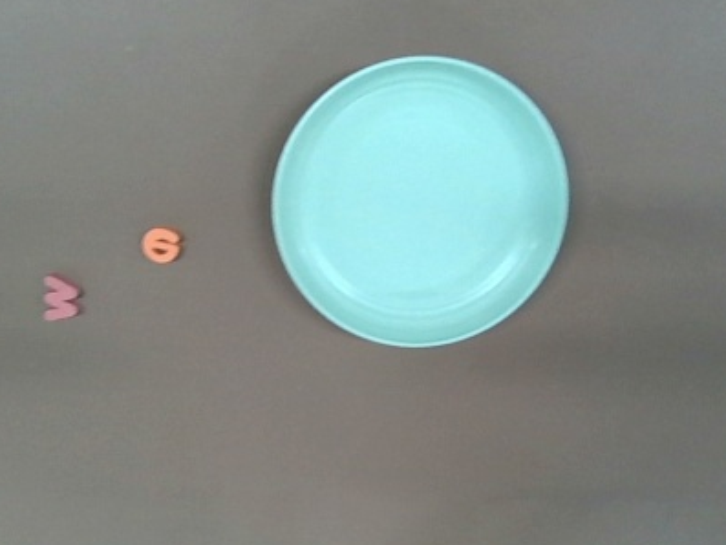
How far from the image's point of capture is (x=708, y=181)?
50.8 cm

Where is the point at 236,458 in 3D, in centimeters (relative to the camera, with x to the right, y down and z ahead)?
(-10.5, 15.4, 57.3)

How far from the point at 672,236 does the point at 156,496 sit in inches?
18.08

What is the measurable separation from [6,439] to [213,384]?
0.18 meters

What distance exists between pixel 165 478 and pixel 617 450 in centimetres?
37.5

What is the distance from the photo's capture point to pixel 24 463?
575 millimetres

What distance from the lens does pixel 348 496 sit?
584 mm

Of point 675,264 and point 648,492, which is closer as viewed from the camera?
point 675,264

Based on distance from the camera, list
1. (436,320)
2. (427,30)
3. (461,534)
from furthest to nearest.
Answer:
(461,534)
(436,320)
(427,30)

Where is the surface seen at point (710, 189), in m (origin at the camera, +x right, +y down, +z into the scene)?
(0.244, -0.058, 0.509)

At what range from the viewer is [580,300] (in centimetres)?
53.3

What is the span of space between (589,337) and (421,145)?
7.71 inches

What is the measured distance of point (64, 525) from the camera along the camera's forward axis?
594 millimetres

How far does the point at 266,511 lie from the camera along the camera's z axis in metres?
0.59

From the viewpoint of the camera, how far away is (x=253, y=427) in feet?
1.85

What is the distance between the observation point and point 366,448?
570 millimetres

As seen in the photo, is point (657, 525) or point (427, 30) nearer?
point (427, 30)

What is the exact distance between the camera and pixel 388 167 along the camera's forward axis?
1.643 feet

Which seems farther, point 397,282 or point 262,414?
point 262,414

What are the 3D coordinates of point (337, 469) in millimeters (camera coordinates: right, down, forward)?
(-21, 164, 576)

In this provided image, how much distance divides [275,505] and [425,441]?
0.462 feet

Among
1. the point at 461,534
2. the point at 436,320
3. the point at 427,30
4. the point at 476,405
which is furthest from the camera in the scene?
the point at 461,534

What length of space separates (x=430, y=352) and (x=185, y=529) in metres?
0.27
